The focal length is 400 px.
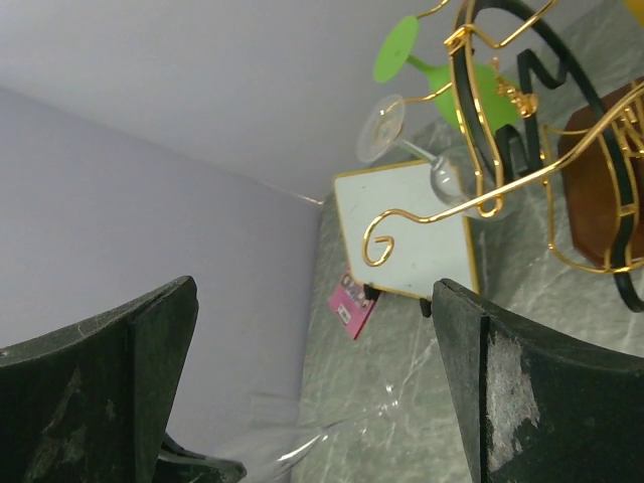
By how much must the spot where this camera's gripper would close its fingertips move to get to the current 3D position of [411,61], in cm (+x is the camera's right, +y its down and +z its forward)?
(9.4, -21.4, 29.0)

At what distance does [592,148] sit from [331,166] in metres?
0.583

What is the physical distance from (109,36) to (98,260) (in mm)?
413

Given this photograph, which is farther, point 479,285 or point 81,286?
point 81,286

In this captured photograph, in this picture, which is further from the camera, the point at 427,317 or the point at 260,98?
the point at 260,98

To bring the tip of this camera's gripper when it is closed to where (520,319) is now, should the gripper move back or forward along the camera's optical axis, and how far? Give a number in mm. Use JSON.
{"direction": "back", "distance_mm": 47}

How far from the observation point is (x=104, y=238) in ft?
2.634

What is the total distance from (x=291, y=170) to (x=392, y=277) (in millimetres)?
445

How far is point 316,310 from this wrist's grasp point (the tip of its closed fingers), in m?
0.813

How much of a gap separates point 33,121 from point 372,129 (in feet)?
2.541

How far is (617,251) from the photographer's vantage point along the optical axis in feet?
1.134

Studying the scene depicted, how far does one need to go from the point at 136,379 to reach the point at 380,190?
21.97 inches

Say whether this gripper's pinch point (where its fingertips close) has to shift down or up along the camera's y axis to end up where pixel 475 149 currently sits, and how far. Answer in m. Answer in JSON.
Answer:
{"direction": "up", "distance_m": 0.077}

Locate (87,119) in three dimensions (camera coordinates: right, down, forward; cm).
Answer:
(-52.8, -26.0, 85.3)

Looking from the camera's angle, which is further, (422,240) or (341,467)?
(341,467)

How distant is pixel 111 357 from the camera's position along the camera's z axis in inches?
3.41

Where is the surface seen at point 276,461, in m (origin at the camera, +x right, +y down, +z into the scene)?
(-0.115, 0.478, 0.842)

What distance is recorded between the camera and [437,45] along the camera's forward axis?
62.2 cm

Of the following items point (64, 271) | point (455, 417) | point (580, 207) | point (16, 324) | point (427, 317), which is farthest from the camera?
point (64, 271)

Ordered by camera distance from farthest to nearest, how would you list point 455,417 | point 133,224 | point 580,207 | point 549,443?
point 133,224
point 455,417
point 580,207
point 549,443

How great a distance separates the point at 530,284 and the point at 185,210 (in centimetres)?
72.8

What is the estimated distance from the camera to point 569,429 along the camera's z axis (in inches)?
2.72

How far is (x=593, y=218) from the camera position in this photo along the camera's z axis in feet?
1.435

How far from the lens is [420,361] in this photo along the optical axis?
61.5 cm

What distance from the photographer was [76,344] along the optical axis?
0.079 metres

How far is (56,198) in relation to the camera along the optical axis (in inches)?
30.63

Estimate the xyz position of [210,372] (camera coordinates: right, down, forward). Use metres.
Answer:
(-0.252, 0.285, 0.837)
